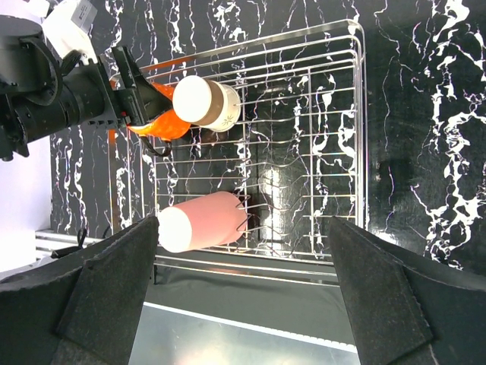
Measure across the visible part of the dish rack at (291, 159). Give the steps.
True size: about 36.5 cm
Opposite edges: (251, 41), (272, 257)
Size in the image = sqrt((272 - 251)^2 + (257 - 41)^2) = 217 px
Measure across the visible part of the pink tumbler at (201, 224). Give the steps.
True size: about 7.1 cm
Opposite edges: (196, 198), (206, 247)
Size in the image = sqrt((206 - 196)^2 + (247 - 198)^2) = 50 px
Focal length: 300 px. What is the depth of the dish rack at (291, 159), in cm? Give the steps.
Distance from the camera = focal length * true size / size in the image = 300 * 36.5 / 217 = 50.5 cm
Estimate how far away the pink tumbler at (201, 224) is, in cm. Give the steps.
Distance from the camera = focal length * true size / size in the image = 300 * 7.1 / 50 = 42.6 cm
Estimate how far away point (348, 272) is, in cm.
12.2
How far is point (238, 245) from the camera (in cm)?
52.5
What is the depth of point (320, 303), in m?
0.467
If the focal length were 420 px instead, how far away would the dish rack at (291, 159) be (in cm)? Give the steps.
Distance from the camera = focal length * true size / size in the image = 420 * 36.5 / 217 = 70.6 cm
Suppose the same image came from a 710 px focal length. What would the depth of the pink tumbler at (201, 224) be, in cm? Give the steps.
Distance from the camera = focal length * true size / size in the image = 710 * 7.1 / 50 = 100.8 cm
